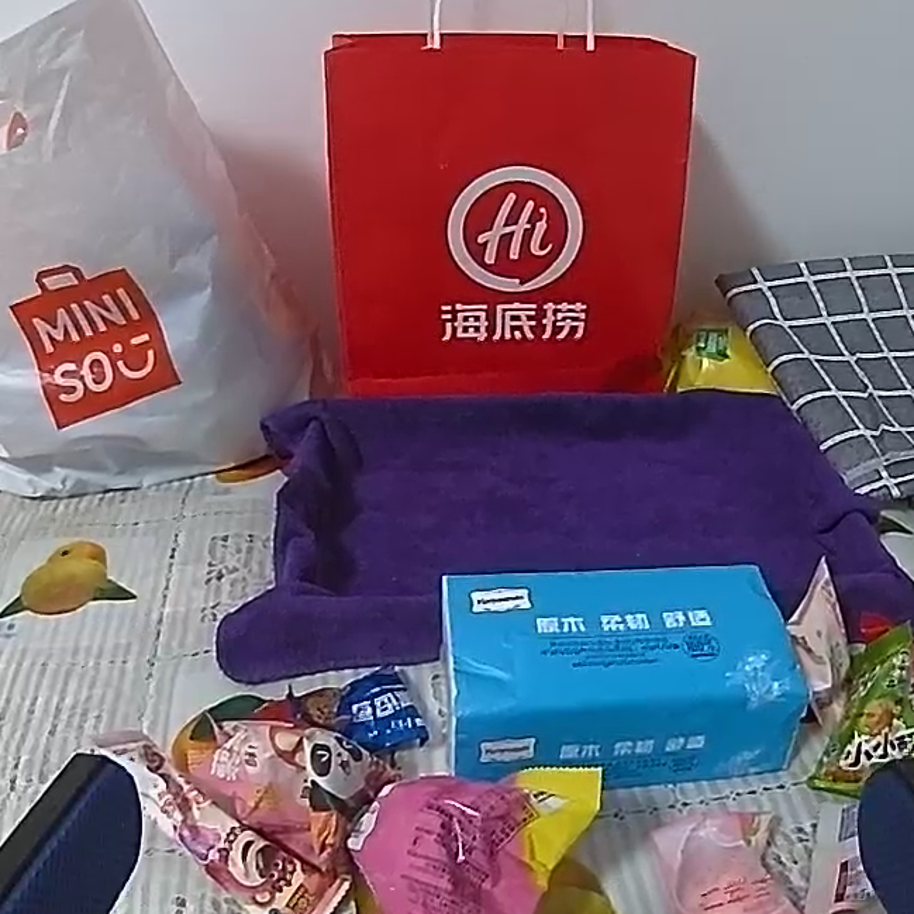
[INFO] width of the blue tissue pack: 99 millimetres.
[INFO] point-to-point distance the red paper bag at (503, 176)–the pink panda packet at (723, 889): 408 millimetres.
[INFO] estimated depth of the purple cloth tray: 546 millimetres.
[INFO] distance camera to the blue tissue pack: 354 millimetres.
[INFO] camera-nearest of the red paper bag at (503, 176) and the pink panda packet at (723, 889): The pink panda packet.
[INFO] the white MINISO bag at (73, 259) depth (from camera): 440 millimetres.
